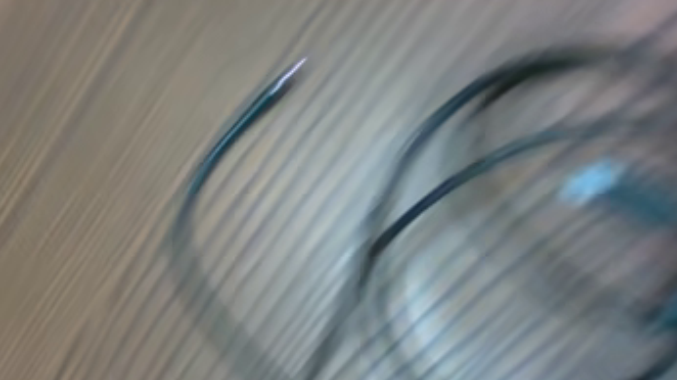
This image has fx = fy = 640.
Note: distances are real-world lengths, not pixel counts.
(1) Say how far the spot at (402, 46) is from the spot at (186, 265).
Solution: 15.8 cm
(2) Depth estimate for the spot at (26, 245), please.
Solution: 37.2 cm
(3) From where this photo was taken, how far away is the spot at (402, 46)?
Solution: 31.3 cm
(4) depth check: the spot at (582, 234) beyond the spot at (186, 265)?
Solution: no
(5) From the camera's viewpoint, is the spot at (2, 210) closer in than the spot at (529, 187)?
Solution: no
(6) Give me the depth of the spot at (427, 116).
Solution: 30.8 cm
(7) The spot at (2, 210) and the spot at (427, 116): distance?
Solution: 26.8 cm
